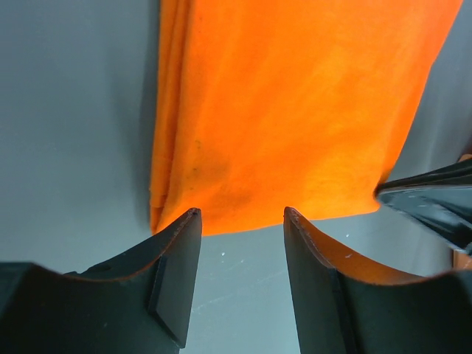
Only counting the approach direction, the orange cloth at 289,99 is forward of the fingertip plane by 6.3 cm.
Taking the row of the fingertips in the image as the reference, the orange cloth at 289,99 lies above it.
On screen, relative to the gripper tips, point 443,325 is lower.
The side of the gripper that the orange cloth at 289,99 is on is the right.
